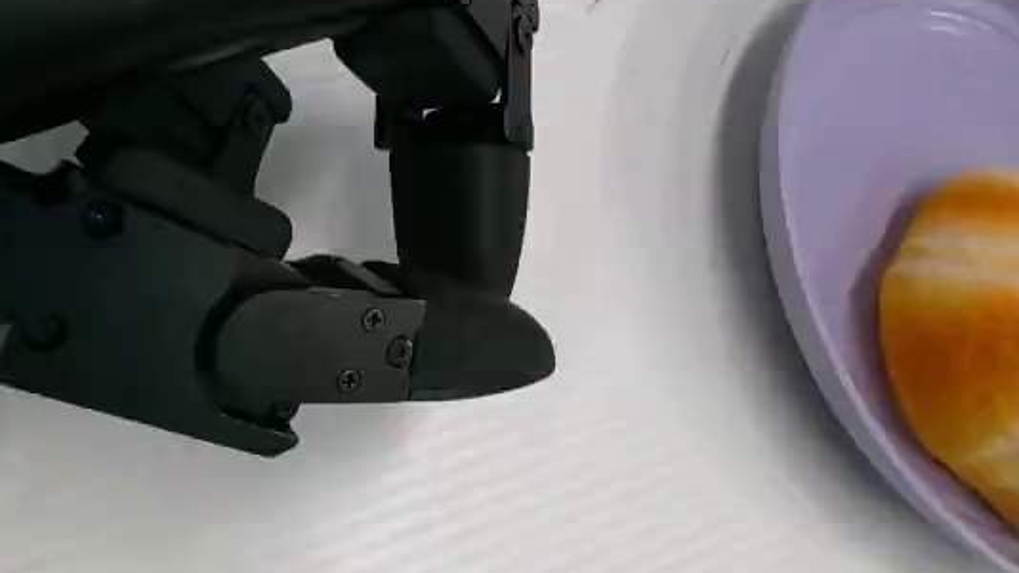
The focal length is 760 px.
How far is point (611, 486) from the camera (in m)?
0.182
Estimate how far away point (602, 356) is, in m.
0.191
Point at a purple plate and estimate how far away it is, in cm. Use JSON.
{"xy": [897, 92], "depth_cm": 23.6}
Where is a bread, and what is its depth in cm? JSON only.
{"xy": [953, 281], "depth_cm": 19.4}
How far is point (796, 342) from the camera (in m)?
0.207
